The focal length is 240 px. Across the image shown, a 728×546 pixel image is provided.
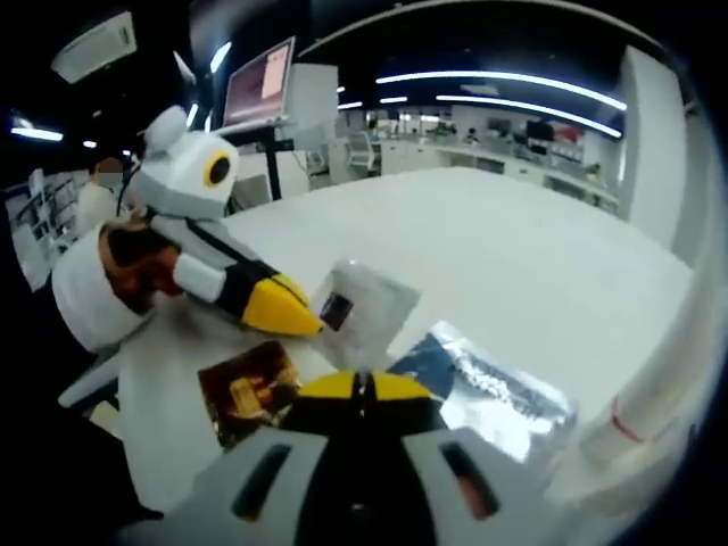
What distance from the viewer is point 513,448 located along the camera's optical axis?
0.080 metres

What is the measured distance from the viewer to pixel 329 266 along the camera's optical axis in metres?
0.242

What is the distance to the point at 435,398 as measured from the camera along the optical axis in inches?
4.48

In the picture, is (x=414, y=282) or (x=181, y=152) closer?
(x=181, y=152)

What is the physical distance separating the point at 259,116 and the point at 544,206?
77.7 cm

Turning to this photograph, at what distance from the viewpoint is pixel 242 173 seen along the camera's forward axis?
1.589m

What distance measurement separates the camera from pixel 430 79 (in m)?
3.688

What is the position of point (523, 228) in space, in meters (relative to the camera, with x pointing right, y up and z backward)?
(0.270, 0.070, -0.332)

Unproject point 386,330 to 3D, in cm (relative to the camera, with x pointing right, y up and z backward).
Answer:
(1.3, -3.4, -13.1)

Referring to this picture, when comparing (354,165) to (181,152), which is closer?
(181,152)

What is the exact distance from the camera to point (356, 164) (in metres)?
3.206

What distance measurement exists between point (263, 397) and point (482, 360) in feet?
0.457

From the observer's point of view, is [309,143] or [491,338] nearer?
[491,338]

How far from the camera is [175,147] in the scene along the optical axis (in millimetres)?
114

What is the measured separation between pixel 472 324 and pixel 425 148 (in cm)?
278.8

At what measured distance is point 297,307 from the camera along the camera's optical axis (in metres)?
0.144

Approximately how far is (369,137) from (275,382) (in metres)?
3.400

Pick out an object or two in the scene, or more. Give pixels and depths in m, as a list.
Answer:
- sachet (364,307): 0.140 m
